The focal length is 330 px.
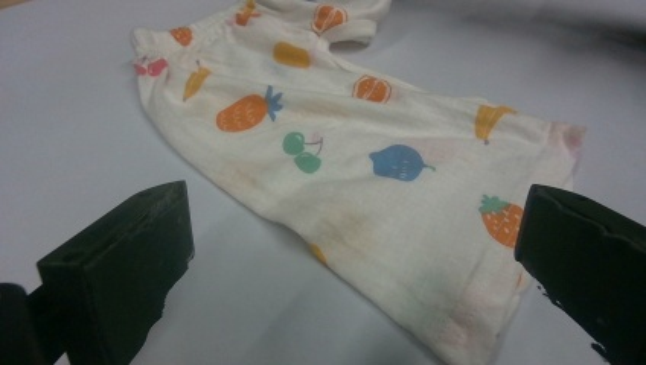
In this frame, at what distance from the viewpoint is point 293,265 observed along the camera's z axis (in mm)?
141

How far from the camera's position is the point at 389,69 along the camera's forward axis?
246 millimetres

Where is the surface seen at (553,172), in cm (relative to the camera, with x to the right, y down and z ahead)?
(13.0, -0.6, 18.5)

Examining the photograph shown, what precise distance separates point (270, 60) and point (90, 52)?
5.28 inches

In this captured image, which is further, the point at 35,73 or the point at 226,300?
the point at 35,73

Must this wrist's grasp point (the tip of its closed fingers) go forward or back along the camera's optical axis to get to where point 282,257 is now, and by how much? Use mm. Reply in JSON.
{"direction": "forward", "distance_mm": 32}

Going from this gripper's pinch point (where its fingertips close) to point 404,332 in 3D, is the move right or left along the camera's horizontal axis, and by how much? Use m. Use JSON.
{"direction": "right", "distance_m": 0.021}

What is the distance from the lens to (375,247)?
149mm

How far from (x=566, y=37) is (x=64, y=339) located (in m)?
0.39

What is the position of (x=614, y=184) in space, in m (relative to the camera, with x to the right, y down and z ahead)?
(0.161, 0.001, 0.181)

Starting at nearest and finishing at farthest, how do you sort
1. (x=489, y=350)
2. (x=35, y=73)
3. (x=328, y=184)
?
(x=489, y=350), (x=328, y=184), (x=35, y=73)

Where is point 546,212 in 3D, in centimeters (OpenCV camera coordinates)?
(5.2, 0.7, 7.6)

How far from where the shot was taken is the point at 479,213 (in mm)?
164

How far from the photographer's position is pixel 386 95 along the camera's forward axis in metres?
0.21

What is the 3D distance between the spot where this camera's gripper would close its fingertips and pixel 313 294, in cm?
5.0

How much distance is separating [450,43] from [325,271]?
23.3 cm

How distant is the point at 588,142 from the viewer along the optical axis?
20.4 cm

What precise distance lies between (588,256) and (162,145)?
18.9 centimetres

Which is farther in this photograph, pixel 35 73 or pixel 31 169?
pixel 35 73

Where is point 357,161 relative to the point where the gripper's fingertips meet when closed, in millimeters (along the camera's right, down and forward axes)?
(9, -14, 71)

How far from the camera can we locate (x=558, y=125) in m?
0.21

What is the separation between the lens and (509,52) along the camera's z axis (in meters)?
0.27

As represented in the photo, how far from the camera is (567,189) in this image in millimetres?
177

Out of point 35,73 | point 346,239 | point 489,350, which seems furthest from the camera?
point 35,73

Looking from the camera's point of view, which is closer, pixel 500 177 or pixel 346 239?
pixel 346 239

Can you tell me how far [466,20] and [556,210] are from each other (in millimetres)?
294

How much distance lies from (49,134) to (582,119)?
0.33 m
